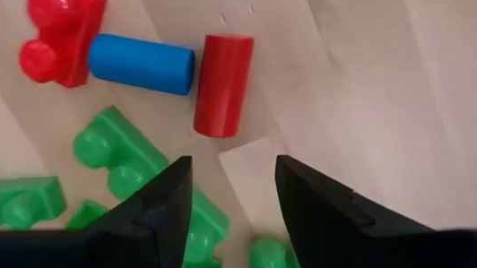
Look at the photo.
The maximum extent of the red cylinder at (223, 85) is roughly 2.4 inches.
From the image, the width of the red cylinder at (223, 85) is estimated at 1.1 inches.
Measured in 3D, the distance from the red studded block at (56, 33) to the blue cylinder at (141, 63) is 2.1 inches.
